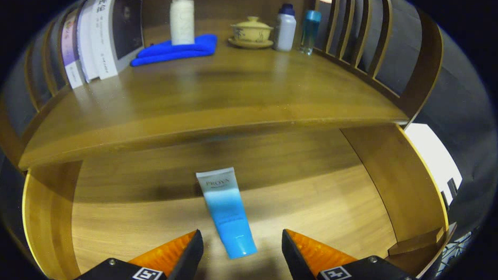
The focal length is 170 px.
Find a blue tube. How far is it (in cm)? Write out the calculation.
Position in the image: (227, 212)
Opposite edges: (211, 217), (244, 208)
Size in the image = √((244 − 211)² + (217 − 208)²) = 34 px
Physical size ≈ 3.5 cm
Depth = focal length × physical size / size in the image = 170 × 3.5 / 34 = 17.5 cm
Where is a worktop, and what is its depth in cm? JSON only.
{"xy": [215, 95], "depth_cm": 13.7}
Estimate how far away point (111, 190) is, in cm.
19.8
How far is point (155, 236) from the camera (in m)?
0.169
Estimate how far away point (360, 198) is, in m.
0.205
